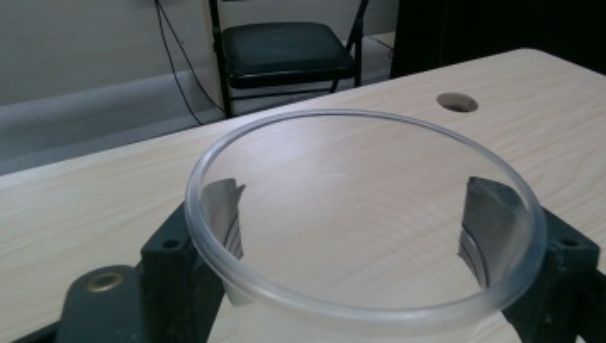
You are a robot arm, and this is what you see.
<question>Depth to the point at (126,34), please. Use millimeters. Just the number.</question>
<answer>1187</answer>
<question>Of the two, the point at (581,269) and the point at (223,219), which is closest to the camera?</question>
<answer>point at (581,269)</answer>
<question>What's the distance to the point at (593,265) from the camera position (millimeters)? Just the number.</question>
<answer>68</answer>
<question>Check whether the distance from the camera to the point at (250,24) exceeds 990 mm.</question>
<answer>Yep.</answer>
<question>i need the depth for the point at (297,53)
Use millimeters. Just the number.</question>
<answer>1125</answer>
